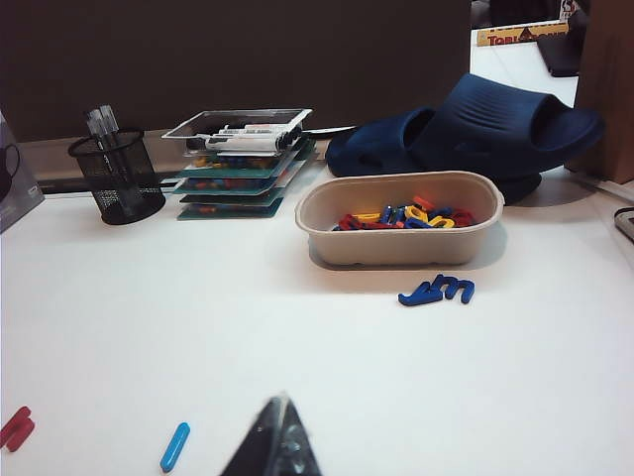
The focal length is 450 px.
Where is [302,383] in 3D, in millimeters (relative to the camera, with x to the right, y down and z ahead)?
(-14, 106, 326)

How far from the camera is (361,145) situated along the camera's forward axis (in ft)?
1.86

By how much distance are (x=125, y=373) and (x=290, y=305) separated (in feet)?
0.47

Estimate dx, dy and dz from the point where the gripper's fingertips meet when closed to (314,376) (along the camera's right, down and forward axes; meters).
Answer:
(0.003, 0.065, 0.234)

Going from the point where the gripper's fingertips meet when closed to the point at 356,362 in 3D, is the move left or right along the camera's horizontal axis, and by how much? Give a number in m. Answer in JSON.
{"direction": "right", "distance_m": 0.034}

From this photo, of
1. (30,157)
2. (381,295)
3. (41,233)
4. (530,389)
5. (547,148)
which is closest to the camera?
(530,389)

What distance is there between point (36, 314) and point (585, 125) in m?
0.57

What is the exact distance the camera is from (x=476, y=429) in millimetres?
277

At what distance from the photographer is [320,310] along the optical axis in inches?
15.34

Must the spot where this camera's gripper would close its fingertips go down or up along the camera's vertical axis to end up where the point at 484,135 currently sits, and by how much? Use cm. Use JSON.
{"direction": "up", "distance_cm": 13.9}

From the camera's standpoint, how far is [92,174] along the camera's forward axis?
0.56 m

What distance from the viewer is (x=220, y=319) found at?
1.307ft

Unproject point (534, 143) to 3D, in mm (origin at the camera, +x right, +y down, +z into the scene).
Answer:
(210, -92, 448)

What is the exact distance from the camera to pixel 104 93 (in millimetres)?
727

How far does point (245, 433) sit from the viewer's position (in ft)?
0.97

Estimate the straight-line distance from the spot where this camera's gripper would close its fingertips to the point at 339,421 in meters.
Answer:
0.22

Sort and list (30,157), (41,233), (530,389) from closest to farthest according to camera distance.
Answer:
(530,389) < (41,233) < (30,157)

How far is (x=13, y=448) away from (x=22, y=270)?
273 millimetres

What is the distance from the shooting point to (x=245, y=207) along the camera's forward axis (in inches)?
22.00

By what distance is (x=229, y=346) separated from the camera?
36.9cm

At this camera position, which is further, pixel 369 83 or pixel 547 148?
pixel 369 83

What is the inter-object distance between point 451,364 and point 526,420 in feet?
0.19

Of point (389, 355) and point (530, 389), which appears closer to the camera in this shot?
point (530, 389)

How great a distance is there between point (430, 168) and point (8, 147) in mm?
580

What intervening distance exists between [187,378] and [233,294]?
98 millimetres

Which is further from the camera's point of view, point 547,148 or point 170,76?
point 170,76

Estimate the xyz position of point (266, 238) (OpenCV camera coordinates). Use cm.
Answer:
(-6.2, 0.2, 50.4)
